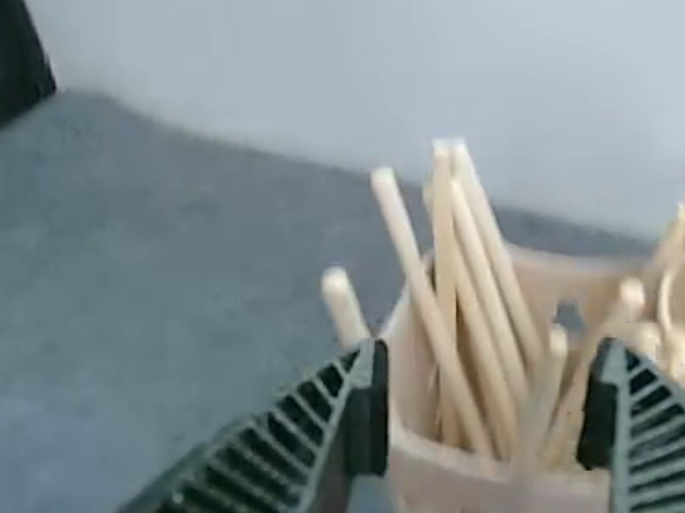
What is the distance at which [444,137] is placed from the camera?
50.2cm

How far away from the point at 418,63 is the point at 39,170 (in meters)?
0.313

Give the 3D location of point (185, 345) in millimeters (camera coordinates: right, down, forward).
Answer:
(-83, 47, 463)

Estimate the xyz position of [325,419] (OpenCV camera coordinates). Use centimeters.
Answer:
(-0.2, 2.2, 11.5)

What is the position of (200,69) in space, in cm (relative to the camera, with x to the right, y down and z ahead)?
(-9.9, -13.2, 59.4)

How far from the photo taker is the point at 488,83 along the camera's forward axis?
1.500 feet

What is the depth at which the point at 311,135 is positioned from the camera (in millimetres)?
570

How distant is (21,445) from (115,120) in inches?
12.78

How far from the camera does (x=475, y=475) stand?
7.26 inches

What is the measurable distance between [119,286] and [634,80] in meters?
0.317

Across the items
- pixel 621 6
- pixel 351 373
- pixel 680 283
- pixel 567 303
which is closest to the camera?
pixel 351 373

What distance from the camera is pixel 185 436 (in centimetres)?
41.4

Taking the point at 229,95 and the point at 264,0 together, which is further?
the point at 229,95

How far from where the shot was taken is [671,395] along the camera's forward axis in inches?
4.27

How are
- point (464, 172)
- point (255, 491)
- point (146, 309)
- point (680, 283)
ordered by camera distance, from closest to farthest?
1. point (255, 491)
2. point (680, 283)
3. point (464, 172)
4. point (146, 309)

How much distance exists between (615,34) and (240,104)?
28.5cm

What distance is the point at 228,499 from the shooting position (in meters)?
0.095

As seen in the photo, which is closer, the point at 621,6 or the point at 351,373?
the point at 351,373

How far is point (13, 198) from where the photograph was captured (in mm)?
613

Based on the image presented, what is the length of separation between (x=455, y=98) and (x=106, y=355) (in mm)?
239

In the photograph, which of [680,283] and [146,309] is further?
[146,309]

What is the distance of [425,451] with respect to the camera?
7.48 inches

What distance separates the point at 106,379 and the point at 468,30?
265mm
